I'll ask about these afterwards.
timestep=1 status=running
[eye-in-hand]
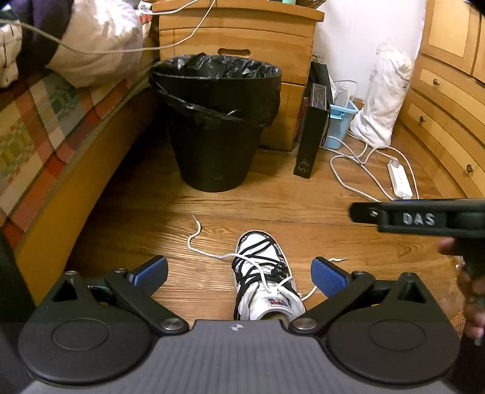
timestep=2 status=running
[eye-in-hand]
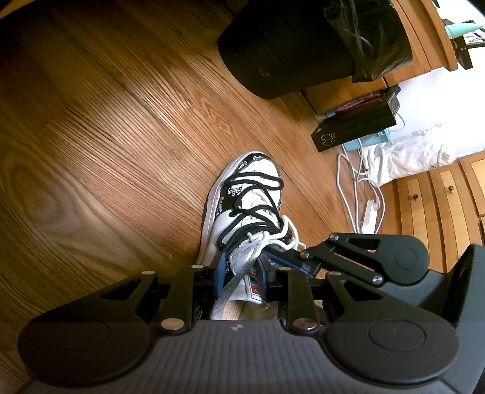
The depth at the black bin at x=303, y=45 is 27.9 cm.
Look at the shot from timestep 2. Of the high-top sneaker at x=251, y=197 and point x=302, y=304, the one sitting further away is the high-top sneaker at x=251, y=197.
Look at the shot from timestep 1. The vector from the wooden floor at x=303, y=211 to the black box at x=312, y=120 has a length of 24.0 cm.
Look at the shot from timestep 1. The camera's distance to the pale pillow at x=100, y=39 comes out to 21.3 cm.
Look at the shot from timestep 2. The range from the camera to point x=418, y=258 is 13.8 cm.
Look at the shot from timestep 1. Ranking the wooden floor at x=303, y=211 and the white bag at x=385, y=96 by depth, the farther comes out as the white bag.
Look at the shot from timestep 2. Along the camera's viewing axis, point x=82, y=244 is 17.3 cm out.
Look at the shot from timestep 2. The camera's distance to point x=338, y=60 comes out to 28.2 cm.
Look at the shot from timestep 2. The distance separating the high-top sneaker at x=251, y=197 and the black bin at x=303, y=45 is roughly 25.4 cm.
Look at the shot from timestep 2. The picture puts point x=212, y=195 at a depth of 27.5 cm.
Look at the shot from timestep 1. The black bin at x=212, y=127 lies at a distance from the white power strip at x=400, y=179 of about 69.8 cm.
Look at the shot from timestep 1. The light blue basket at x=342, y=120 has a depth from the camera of 71.6 cm.
